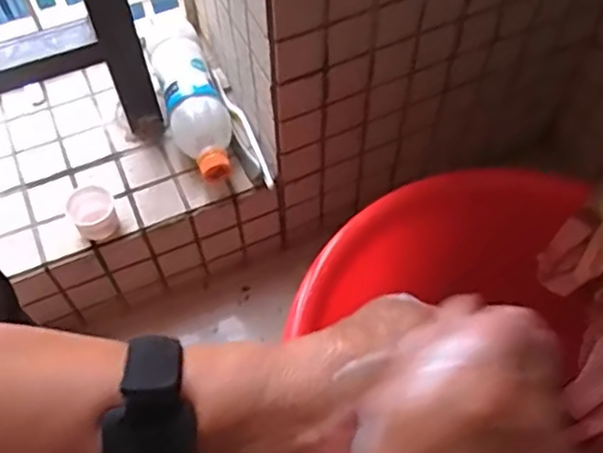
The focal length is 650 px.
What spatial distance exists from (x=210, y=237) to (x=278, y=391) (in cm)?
47.1

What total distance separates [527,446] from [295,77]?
0.411 meters

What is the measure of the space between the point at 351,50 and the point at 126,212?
0.949 ft

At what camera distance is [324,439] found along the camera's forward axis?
10.76 inches

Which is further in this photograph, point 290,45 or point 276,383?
point 290,45

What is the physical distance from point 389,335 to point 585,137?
2.098 ft

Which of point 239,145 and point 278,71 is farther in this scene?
point 239,145

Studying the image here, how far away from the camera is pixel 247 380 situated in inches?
10.65

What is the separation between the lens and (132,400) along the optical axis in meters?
0.250

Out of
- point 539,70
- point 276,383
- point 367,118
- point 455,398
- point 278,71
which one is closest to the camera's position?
point 455,398

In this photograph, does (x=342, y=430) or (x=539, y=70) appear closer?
(x=342, y=430)

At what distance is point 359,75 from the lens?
620 millimetres

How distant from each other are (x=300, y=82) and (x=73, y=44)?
0.732 ft

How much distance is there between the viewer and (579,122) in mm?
806

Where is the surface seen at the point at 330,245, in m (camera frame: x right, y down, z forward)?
(0.021, 0.014, 0.472)

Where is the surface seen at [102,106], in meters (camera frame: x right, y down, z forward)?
(-0.228, -0.138, 0.756)

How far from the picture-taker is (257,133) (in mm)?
728

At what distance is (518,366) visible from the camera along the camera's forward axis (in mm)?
255

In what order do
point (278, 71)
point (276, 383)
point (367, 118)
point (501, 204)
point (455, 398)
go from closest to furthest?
point (455, 398) → point (276, 383) → point (501, 204) → point (278, 71) → point (367, 118)

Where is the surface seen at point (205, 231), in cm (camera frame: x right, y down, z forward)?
(-10.5, 0.6, 71.7)

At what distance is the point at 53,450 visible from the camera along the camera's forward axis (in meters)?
0.247

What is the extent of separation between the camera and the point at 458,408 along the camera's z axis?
24.3 centimetres

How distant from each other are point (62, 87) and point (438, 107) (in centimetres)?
43.5
